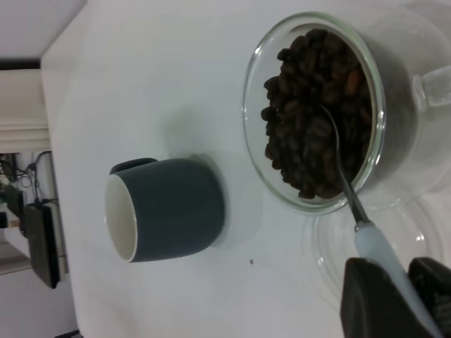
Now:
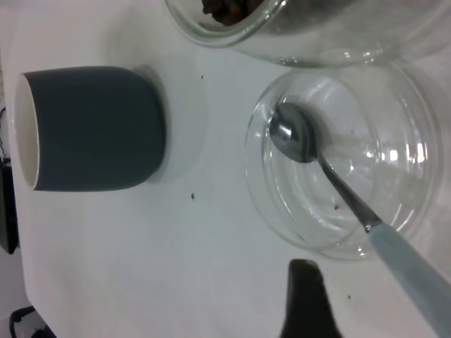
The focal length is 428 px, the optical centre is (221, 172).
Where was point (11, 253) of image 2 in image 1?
[54, 287]
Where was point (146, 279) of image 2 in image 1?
[208, 326]
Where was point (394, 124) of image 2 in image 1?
[412, 235]
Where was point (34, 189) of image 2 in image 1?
[130, 261]
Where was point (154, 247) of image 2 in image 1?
[215, 300]
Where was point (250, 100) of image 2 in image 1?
hidden
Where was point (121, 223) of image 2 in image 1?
[182, 276]
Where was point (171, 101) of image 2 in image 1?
[229, 186]
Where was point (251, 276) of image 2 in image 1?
[305, 331]
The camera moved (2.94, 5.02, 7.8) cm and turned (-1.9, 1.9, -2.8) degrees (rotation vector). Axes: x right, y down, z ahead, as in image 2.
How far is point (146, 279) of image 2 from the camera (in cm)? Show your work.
Same point in image 1: (208, 326)
Lens distortion: small
Corrected for the turn = (208, 326) rotated by (1.9, -1.9, 2.8) degrees = (187, 309)
Parallax in x = 187 - 146 = 41 px
Pixels from centre = 187 - 221 = -34 px
Depth = (focal length · move right - pixels from centre · move ahead) / parallax = (428 · 2.94 - (-34) · 7.8) / 41 = (1258.32 - (-265.2)) / 41 = 1523.52 / 41 = 37.2 cm
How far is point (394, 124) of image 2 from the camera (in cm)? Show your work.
Same point in image 1: (412, 235)
Lens distortion: small
Corrected for the turn = (412, 235) rotated by (1.9, -1.9, 2.8) degrees = (392, 229)
Parallax in y = 229 - 124 = 105 px
Pixels from centre = 229 - 172 = 57 px
Depth = (focal length · move down - pixels from centre · move ahead) / parallax = (428 · 5.02 - 57 · 7.8) / 105 = (2148.56 - 444.6) / 105 = 1703.96 / 105 = 16.2 cm
